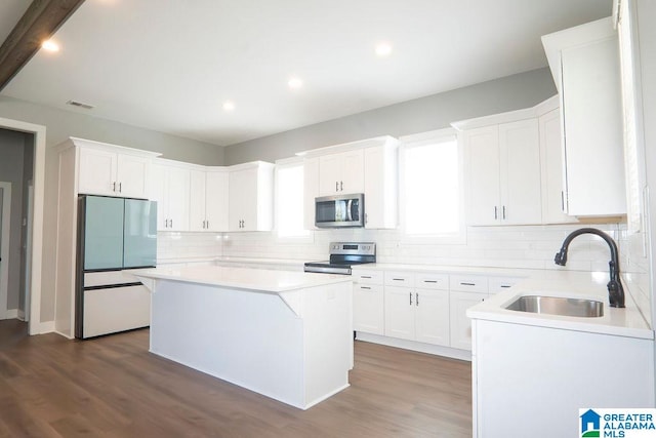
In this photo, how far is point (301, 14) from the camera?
2.89 meters

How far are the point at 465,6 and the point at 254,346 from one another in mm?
3082

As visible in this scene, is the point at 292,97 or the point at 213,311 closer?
the point at 213,311

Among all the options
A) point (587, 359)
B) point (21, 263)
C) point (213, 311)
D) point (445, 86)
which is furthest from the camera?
point (21, 263)

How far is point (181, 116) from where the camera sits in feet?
17.2

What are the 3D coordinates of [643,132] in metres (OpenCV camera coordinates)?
(0.95, -0.26, 1.12)

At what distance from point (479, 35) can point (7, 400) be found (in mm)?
4745

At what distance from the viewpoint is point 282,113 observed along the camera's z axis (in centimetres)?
517

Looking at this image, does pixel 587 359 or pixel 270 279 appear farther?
pixel 270 279

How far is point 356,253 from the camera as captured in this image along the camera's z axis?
16.3ft

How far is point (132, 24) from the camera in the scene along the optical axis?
301cm

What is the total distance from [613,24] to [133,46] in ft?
11.8

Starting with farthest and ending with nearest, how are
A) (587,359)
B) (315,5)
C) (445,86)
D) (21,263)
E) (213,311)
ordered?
(21,263), (445,86), (213,311), (315,5), (587,359)

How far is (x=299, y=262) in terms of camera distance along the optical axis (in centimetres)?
525

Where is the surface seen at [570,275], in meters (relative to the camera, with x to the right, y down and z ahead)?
(2.08, 0.48, 3.17)

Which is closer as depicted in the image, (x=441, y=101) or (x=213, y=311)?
(x=213, y=311)

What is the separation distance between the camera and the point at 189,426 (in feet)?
7.85

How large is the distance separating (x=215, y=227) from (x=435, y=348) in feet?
13.6

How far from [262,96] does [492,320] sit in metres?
3.88

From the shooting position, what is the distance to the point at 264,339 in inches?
114

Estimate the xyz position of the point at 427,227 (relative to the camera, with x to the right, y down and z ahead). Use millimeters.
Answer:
(1219, 100, 4508)

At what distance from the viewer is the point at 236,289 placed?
3.13 metres

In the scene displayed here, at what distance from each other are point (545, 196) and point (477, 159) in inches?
29.2
